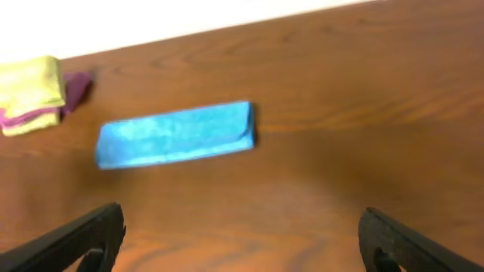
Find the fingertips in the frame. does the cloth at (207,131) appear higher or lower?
higher
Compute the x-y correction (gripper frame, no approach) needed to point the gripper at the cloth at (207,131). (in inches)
left by 2.3, then down by 4.0
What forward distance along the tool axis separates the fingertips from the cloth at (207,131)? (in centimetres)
32.2
